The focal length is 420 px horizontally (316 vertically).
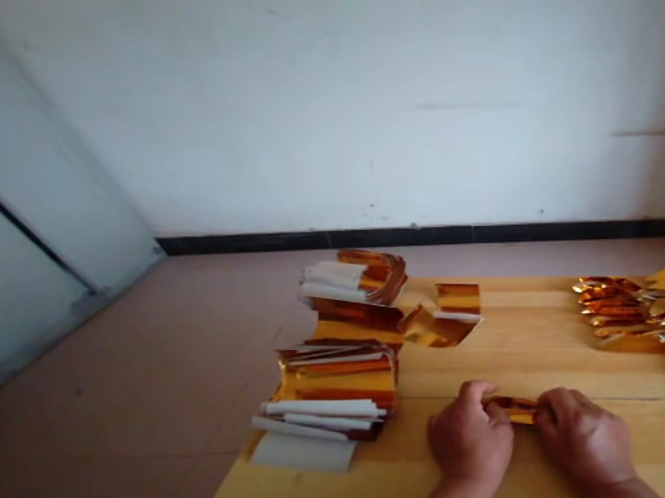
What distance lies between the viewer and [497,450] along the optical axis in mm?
341

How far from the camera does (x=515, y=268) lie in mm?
1365

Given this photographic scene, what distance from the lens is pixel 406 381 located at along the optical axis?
1.664ft

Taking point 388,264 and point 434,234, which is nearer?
point 388,264

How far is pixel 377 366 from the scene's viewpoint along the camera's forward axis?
0.508m

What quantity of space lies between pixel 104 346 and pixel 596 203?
186.8 centimetres

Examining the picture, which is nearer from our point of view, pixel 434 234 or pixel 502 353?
pixel 502 353

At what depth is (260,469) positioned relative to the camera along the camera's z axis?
46.1cm

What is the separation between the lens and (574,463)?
30.6cm

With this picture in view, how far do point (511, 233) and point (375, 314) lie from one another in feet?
4.133

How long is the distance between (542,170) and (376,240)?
31.32 inches

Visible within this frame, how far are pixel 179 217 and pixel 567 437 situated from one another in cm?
193.2

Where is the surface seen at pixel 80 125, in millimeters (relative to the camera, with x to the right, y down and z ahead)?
(-805, -561, 1878)

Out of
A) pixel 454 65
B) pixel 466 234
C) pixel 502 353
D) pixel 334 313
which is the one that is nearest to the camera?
pixel 502 353

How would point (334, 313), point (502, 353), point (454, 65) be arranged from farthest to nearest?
point (454, 65) → point (334, 313) → point (502, 353)

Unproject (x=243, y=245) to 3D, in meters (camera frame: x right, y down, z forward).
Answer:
(-0.355, -0.015, 2.106)

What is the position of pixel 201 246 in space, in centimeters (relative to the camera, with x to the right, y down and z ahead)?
(-53.2, -0.8, 219.4)

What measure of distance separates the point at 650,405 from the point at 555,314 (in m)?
0.198

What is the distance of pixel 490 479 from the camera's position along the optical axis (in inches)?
12.69

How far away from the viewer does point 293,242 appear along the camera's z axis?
201.4 centimetres

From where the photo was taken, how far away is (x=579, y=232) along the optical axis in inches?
62.51

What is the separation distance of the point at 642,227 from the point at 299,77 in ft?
5.029
